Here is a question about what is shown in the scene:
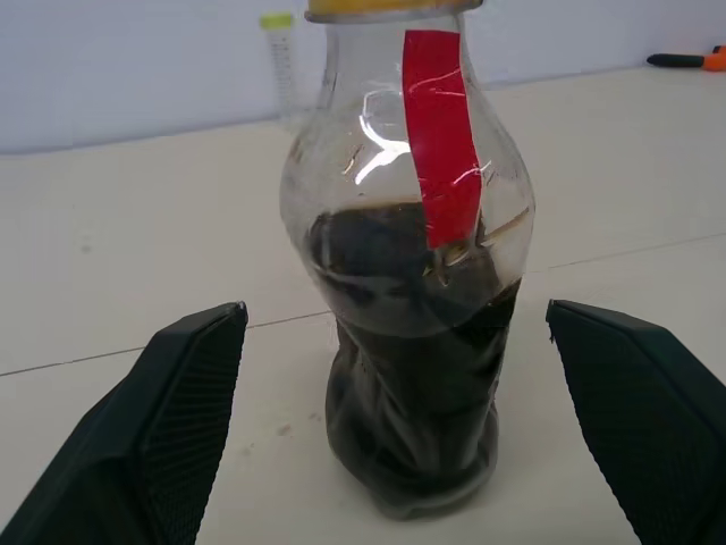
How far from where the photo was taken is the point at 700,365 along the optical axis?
0.067 m

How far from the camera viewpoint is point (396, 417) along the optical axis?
0.126 meters

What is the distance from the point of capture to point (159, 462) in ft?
0.198

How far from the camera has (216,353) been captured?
0.082 metres

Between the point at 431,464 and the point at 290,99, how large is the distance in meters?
0.472

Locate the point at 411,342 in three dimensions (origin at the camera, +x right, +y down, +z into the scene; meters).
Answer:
(0.011, 0.016, 0.103)

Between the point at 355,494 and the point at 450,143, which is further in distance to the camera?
the point at 355,494

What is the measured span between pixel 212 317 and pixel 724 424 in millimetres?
82

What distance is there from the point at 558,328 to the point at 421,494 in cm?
7.5

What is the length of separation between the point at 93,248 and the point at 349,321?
0.310 metres

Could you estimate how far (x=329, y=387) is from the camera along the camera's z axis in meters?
0.158

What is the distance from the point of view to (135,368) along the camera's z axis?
0.223ft

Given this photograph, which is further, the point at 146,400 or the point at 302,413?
the point at 302,413

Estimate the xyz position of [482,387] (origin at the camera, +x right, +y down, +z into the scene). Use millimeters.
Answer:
(32, 30, 119)

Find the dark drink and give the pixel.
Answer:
(411,376)

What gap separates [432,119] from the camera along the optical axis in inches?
3.23

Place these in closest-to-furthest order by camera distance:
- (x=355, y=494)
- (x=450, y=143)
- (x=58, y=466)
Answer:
(x=58, y=466)
(x=450, y=143)
(x=355, y=494)

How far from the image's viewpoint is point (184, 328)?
3.06 inches
